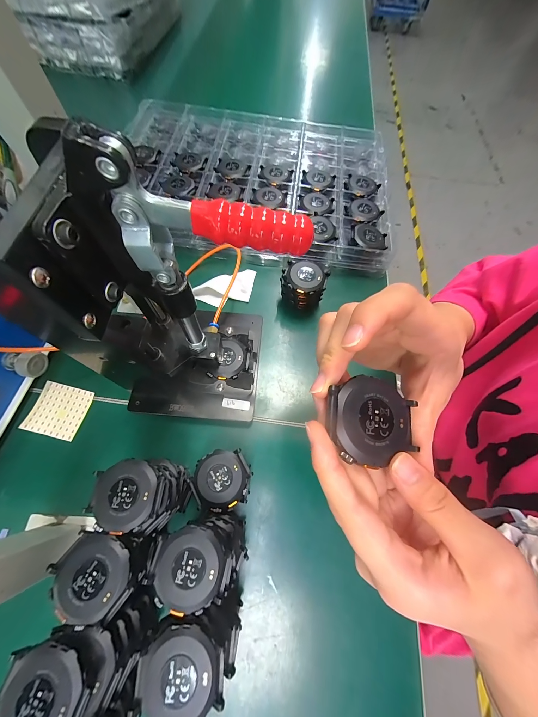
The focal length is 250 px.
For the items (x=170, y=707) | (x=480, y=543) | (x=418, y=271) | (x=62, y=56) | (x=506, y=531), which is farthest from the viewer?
(x=418, y=271)

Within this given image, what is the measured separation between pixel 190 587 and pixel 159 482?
0.070 metres

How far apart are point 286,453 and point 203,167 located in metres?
0.451

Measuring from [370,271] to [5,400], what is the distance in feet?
1.536

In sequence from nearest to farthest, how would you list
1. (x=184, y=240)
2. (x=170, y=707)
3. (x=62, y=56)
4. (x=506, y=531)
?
(x=170, y=707) → (x=506, y=531) → (x=184, y=240) → (x=62, y=56)

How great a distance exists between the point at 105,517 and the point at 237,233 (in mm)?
213

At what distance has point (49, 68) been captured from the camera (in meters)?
0.545

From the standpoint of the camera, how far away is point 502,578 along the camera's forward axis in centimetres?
10.5

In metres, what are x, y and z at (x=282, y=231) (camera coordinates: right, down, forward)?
(0.007, -0.064, 0.125)

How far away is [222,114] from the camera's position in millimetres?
462

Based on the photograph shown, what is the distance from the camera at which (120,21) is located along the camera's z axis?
529 millimetres

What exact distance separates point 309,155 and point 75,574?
62.1 centimetres

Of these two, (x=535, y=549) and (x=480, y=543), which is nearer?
(x=480, y=543)

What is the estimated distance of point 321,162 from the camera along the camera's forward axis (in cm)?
44.2

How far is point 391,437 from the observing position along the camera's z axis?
0.135 m

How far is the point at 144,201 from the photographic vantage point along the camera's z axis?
115mm

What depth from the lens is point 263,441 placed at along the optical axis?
11.10 inches

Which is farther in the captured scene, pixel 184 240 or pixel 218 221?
pixel 184 240

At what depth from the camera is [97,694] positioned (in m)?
0.156

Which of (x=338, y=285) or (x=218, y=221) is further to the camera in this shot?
(x=338, y=285)

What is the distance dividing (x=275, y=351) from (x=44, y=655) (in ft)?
0.961

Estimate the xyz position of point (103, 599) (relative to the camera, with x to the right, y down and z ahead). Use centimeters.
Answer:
(-10.8, 15.6, 16.3)

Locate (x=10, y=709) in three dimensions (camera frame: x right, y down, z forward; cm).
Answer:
(-14.7, 20.0, 14.2)
